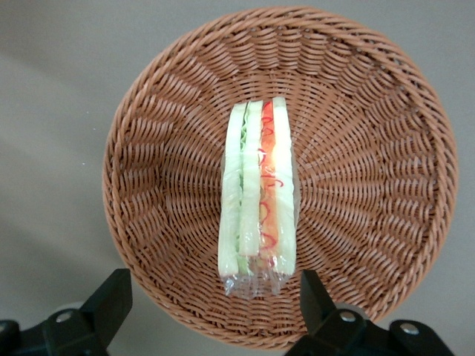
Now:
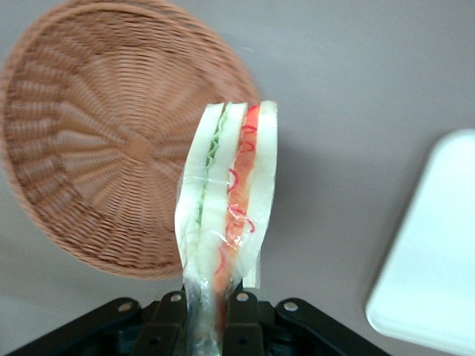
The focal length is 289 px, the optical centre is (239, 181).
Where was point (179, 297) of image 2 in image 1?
on the gripper
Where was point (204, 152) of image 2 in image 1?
moved
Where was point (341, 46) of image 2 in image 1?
out of view
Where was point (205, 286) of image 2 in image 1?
moved
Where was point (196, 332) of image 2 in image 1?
moved
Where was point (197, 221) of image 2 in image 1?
moved
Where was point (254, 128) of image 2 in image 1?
moved
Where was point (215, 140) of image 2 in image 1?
moved
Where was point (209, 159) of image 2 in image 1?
moved
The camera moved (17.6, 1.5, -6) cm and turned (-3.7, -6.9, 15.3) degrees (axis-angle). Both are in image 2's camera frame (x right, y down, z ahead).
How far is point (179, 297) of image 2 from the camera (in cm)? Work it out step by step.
Same point in image 1: it moves with the camera, so can't triangulate
Depth by eye ≈ 11.6 cm
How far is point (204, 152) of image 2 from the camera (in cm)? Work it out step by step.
Same point in image 1: it moved, so can't triangulate
Depth by eye ≈ 16.8 cm
